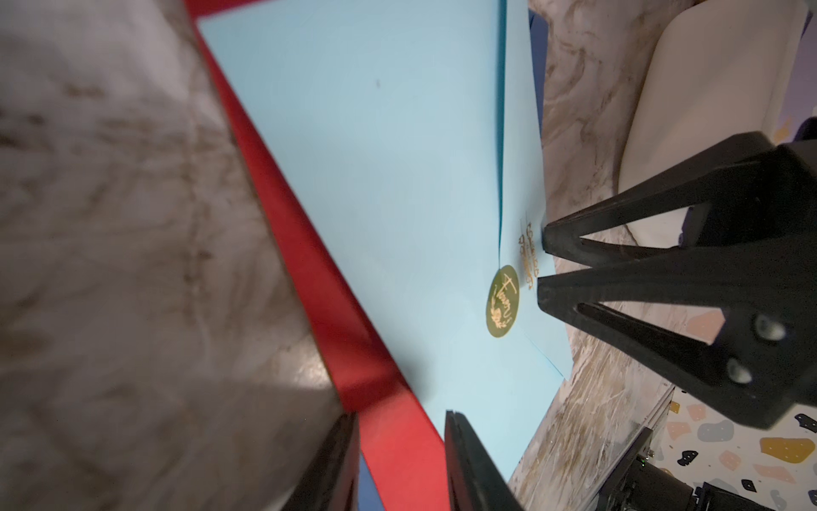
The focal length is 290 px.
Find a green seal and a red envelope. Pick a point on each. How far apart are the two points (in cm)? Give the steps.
Green seal: at (503, 295), depth ≈ 13.6 cm
Red envelope: at (401, 442), depth ≈ 11.1 cm
Difference across the image ≈ 7.0 cm
Depth difference = 13.6 - 11.1 = 2.5 cm
Distance = √(difference across the image² + depth difference²) = √(7.0² + 2.5²) = 7.4 cm
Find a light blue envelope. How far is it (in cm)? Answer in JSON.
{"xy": [384, 94], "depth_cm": 7.8}
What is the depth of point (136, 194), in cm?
5.6
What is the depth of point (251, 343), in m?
0.074
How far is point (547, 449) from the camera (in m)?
0.213
